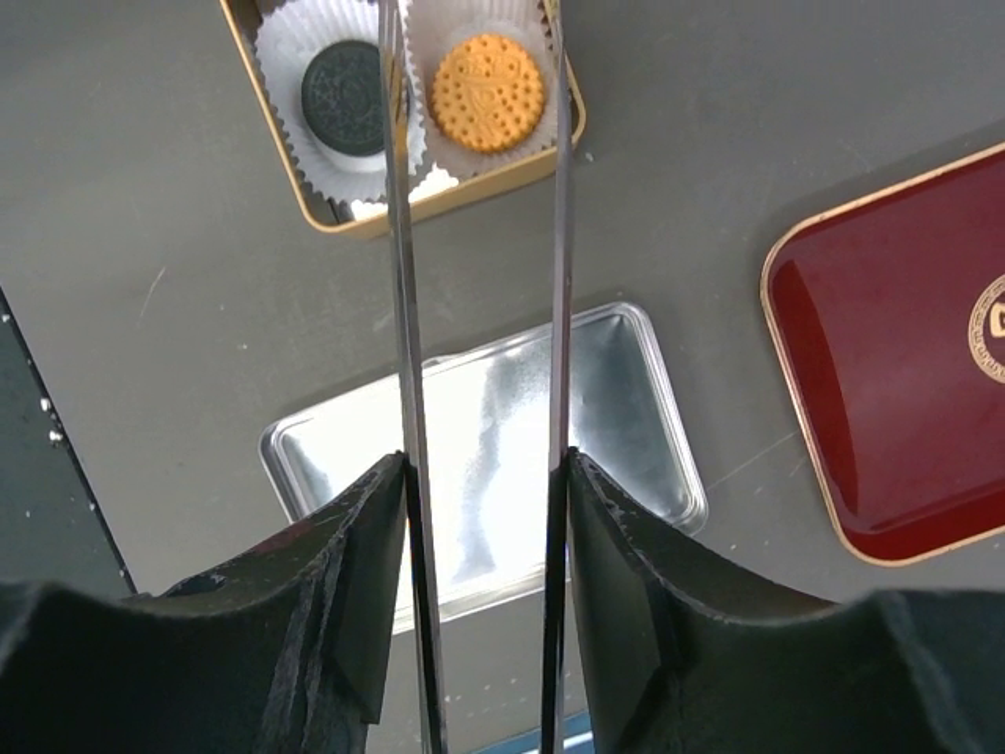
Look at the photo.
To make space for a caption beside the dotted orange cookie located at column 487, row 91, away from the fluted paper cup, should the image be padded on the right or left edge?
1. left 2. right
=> 2
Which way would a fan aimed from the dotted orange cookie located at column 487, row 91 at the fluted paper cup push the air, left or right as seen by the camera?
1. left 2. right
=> 1
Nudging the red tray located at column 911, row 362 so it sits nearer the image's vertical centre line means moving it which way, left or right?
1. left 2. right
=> 1
